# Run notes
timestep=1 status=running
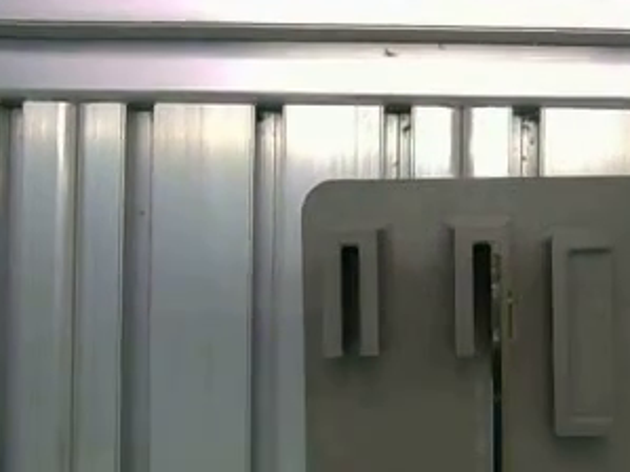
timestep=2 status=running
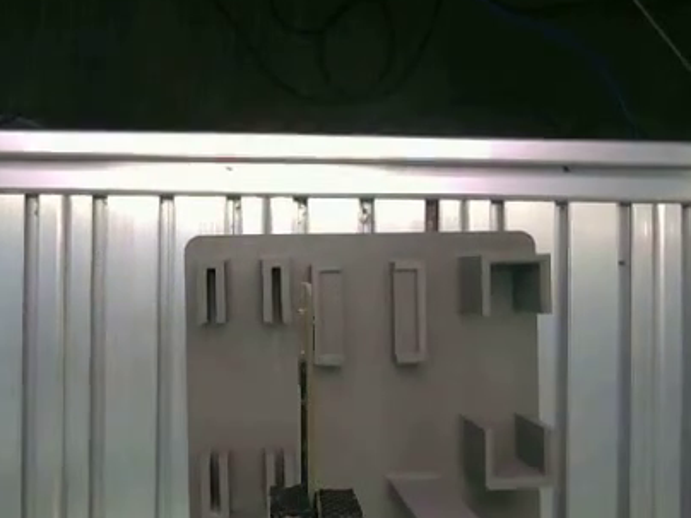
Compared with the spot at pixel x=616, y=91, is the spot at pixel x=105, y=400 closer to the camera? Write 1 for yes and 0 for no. 1
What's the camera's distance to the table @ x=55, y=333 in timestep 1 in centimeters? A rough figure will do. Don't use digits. Twenty-seven centimetres.
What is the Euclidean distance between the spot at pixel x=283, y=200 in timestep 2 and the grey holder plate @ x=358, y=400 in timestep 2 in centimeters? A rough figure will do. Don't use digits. Thirteen centimetres.
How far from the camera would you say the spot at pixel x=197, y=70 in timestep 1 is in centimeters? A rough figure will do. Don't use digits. Twenty-seven centimetres.
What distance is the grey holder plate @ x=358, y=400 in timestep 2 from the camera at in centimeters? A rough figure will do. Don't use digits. Forty centimetres.
